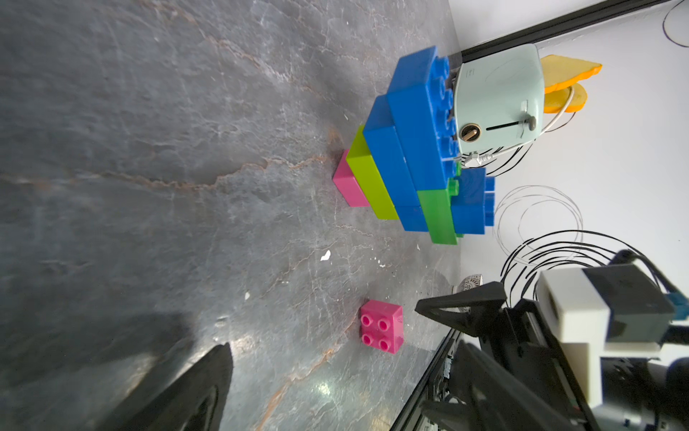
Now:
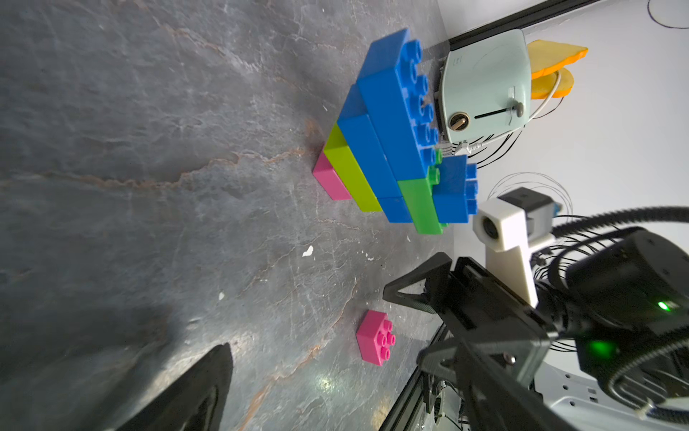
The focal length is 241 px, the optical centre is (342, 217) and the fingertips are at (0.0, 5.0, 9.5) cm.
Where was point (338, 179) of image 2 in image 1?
[358, 186]
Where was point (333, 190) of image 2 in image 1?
[352, 197]
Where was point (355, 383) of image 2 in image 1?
[364, 389]
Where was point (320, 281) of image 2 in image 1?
[335, 285]
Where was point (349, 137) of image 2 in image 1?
[373, 147]
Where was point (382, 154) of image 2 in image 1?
[405, 164]
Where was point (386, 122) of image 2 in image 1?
[412, 134]
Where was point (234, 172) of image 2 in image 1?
[263, 177]
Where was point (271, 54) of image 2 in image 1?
[300, 65]
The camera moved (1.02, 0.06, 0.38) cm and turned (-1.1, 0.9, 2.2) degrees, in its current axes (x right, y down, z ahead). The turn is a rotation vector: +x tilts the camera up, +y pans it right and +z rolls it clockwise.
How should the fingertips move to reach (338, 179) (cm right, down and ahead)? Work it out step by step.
In image 1: (358, 186)
Lens distortion: small
Corrected for the turn = (358, 186) rotated by (1.1, -0.9, -2.2) degrees = (353, 181)
Disparity in x = 353 - 338 = 15 px
Pixels from centre = 353 - 342 = 11 px
Depth = (focal length * move right - pixels from centre * move ahead) / disparity = (241 * 1.02 - 11 * 0.38) / 15 = (245.82 - 4.18) / 15 = 241.64 / 15 = 16.1 cm
Right of the camera: about -0.2 cm
Down from the camera: about -2.4 cm
Offset = (right, down, depth) - fingertips = (-0.2, -2.4, 16.1) - (0.0, 5.0, 9.5) = (-0.2, -7.4, 6.6) cm
Between the fingers? no
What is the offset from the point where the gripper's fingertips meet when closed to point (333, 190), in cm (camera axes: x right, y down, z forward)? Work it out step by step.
In image 1: (352, 197)
Lens distortion: small
Corrected for the turn = (352, 197) rotated by (1.1, -0.9, -2.2) degrees = (347, 192)
Disparity in x = 347 - 333 = 14 px
Pixels from centre = 347 - 342 = 5 px
Depth = (focal length * move right - pixels from centre * move ahead) / disparity = (241 * 1.02 - 5 * 0.38) / 14 = (245.82 - 1.9) / 14 = 243.92 / 14 = 17.4 cm
Right of the camera = (x - centre x) * depth / focal length = (333 - 342) * 17.4 / 241 = -0.6 cm
Down from the camera = (y - centre y) * depth / focal length = (190 - 217) * 17.4 / 241 = -1.9 cm
Offset = (right, down, depth) - fingertips = (-0.6, -1.9, 17.4) - (0.0, 5.0, 9.5) = (-0.6, -6.9, 7.9) cm
Between the fingers? no
